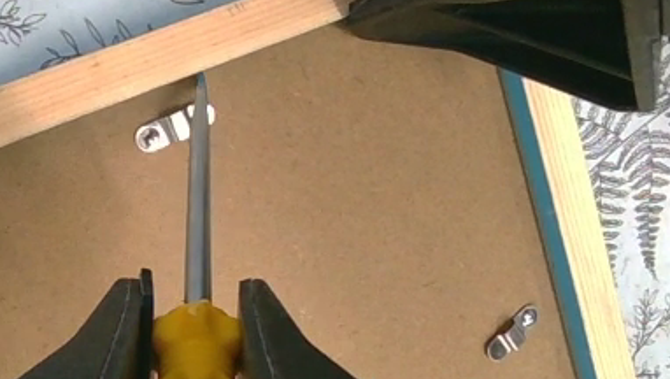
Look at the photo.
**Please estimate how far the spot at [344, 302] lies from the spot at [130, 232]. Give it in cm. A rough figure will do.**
about 7 cm

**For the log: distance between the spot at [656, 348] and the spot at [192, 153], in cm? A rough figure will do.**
about 21 cm

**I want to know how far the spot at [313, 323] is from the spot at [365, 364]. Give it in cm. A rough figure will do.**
about 2 cm

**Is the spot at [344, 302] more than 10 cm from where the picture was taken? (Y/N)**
Y

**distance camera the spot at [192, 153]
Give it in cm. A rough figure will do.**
about 17 cm

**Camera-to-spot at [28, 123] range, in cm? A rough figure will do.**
about 18 cm

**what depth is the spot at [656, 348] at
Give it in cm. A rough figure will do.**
about 31 cm

